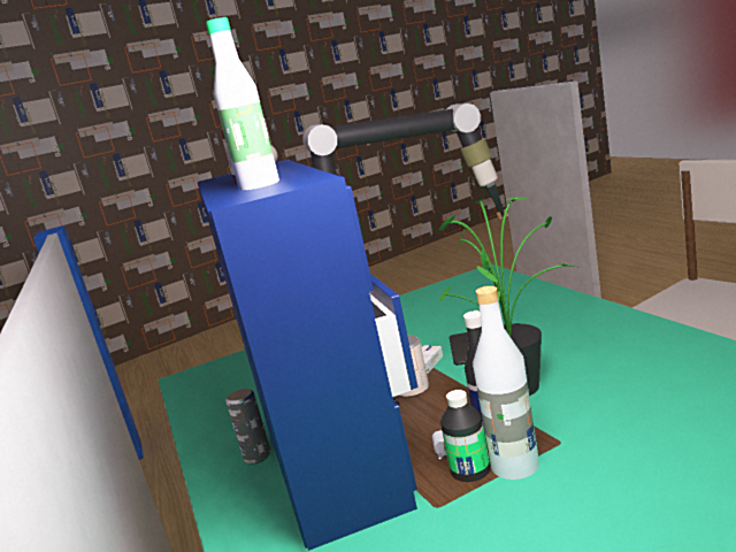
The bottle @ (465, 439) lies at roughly 98.6cm from the camera.
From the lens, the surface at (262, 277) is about 82.5cm away.
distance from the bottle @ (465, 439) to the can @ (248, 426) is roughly 41.0cm
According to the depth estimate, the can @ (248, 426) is 116.8cm from the camera.
